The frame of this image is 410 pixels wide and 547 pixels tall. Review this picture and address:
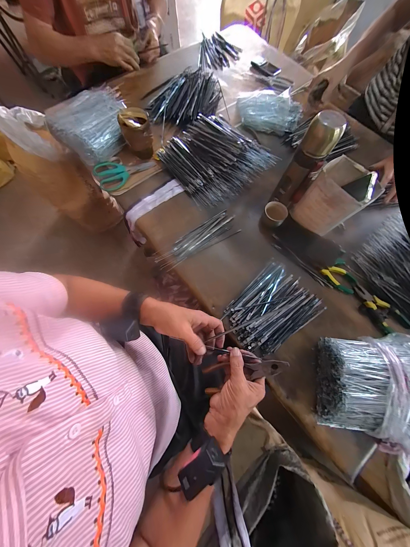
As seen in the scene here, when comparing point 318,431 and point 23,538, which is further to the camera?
point 318,431

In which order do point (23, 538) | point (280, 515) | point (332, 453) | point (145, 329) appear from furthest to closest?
point (280, 515) > point (332, 453) > point (145, 329) > point (23, 538)

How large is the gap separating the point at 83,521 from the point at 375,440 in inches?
22.02

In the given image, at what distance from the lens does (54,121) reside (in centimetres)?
53.9

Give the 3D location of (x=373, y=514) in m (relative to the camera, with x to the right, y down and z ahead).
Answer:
(0.464, 0.664, 0.504)

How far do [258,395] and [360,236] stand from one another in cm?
54.7

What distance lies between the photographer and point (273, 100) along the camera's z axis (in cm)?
64.3

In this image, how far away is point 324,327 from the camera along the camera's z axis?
1.496ft

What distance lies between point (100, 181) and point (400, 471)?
1.22m

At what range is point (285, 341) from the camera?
17.54 inches

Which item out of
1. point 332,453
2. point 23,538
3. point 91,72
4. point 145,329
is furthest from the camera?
point 91,72

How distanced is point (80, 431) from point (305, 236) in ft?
2.17

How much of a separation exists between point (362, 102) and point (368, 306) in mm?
833

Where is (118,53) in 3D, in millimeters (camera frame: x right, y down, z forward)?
(-290, -735, 610)

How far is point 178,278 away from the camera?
990 millimetres

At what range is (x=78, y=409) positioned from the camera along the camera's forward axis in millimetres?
190

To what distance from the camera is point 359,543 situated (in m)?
0.45

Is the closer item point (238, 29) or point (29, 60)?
point (238, 29)

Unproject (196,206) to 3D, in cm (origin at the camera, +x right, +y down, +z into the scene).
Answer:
(-2.5, -20.2, 55.4)

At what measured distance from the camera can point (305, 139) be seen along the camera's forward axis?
14.81 inches

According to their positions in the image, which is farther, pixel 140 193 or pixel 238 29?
pixel 238 29

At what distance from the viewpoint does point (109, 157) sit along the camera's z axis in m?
0.59

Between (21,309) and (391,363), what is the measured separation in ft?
2.01
